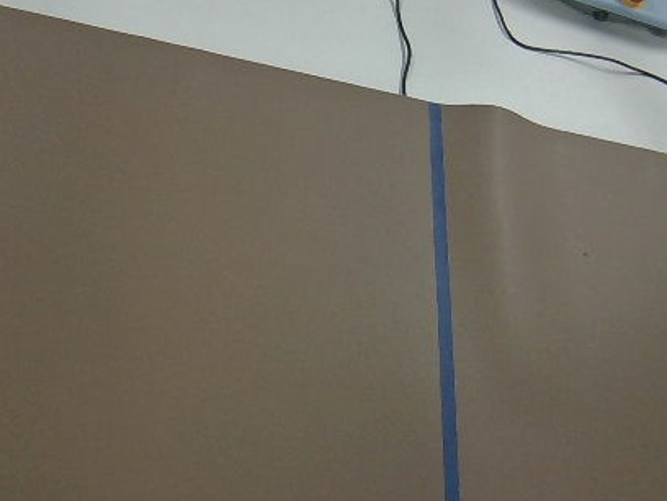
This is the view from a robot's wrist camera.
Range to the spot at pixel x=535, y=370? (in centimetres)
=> Maybe 52.4 centimetres.
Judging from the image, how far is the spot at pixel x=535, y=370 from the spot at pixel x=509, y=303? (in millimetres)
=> Somewhere around 50 millimetres.
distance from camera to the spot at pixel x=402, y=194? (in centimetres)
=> It's 55.9 centimetres away.
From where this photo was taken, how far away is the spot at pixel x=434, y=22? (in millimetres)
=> Approximately 807 millimetres.
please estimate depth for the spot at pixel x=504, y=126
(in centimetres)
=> I'd estimate 61.4 centimetres.
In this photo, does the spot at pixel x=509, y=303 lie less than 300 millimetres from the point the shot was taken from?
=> No
